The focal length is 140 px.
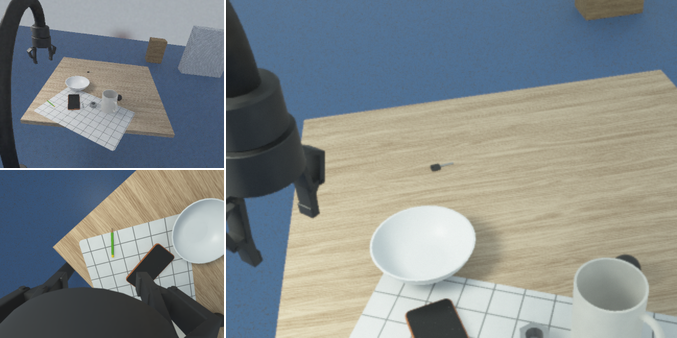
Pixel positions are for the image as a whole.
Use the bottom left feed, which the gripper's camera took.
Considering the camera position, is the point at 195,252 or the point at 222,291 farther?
the point at 222,291

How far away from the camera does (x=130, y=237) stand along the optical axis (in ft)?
1.317

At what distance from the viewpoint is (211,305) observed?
0.458 metres

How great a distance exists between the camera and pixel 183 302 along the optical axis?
0.093 m

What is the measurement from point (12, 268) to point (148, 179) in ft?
4.835

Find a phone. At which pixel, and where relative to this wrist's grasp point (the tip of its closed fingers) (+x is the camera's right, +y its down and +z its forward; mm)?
[152,263], offset (130, 1, 270)

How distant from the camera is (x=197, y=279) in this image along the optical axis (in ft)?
1.424

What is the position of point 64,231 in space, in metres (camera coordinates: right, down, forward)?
(-0.422, -0.199, 1.228)

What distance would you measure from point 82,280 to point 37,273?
44.1 centimetres

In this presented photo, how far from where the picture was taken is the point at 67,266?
0.913 meters

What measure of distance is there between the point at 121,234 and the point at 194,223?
0.202 metres

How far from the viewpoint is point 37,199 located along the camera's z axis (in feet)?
3.802

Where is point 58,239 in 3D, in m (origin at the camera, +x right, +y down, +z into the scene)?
(-0.479, -0.134, 1.248)

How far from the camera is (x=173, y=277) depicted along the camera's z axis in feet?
1.423

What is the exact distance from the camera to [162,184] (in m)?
0.361

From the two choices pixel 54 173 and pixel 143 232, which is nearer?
pixel 143 232

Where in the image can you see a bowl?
(200,231)

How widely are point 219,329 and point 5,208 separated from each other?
63.10 inches

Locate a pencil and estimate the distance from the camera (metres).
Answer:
[112,244], 0.401 metres
